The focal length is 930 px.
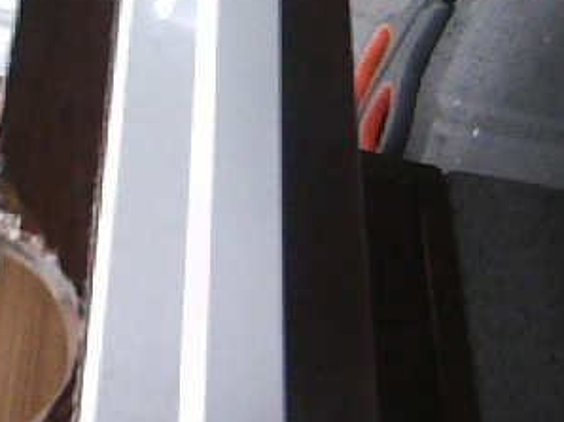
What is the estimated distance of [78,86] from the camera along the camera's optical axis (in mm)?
187

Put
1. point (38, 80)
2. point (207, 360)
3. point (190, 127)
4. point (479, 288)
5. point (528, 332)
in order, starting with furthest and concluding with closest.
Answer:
1. point (479, 288)
2. point (528, 332)
3. point (38, 80)
4. point (190, 127)
5. point (207, 360)

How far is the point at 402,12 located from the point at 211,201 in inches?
13.87

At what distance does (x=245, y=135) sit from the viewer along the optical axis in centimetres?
14.8

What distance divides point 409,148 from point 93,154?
294 mm

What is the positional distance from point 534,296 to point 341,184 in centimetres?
17.4

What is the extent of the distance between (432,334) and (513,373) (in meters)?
0.038

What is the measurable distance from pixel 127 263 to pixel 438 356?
23.3cm

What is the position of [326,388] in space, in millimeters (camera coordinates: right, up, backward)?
(8, -31, -161)

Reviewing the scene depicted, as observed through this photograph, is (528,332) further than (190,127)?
Yes

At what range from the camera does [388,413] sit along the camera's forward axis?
337mm

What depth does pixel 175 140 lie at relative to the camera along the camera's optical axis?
161mm

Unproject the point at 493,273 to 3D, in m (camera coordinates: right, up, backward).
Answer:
(0.081, -0.024, -0.364)

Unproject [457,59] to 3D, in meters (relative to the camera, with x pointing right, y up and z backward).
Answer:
(0.077, 0.067, -0.427)

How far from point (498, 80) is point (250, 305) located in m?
0.278

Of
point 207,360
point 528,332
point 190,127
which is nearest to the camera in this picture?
point 207,360

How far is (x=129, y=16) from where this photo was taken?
174 mm

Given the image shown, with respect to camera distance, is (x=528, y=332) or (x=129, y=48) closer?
(x=129, y=48)

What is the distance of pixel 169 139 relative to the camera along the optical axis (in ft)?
0.527

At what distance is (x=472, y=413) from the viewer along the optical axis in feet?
1.146

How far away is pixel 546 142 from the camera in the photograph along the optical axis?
0.347 metres

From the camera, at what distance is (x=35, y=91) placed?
18.3 cm

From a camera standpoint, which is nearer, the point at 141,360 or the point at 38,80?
the point at 141,360
